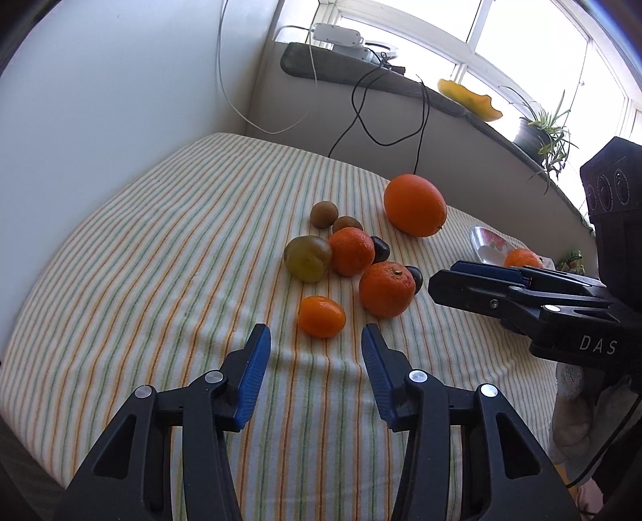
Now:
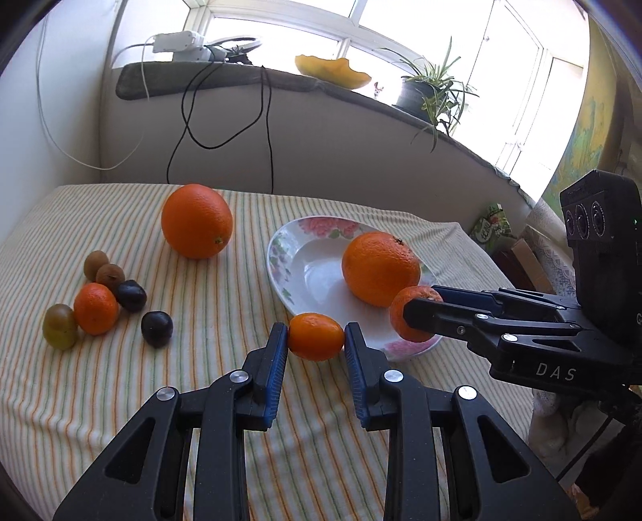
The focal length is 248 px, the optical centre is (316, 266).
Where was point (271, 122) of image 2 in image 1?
[424, 135]
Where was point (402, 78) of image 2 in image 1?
[520, 119]
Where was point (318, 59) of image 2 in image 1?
[466, 90]
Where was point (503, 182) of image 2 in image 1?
[586, 232]
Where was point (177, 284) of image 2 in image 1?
[401, 250]
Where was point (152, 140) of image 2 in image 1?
[312, 120]
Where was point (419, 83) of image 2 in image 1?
[539, 130]
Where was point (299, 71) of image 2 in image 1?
[444, 94]
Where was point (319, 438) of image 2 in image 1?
[503, 376]
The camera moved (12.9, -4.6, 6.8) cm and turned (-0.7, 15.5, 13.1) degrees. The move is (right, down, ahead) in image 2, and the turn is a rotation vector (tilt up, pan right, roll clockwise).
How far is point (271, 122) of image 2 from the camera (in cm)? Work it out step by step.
Same point in image 1: (424, 135)
Lens distortion: too large to triangulate
Estimated depth ≈ 42.8 cm
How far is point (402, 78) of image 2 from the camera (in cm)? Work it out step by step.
Same point in image 1: (520, 119)
Lens distortion: too large to triangulate
Estimated depth ≈ 51.1 cm
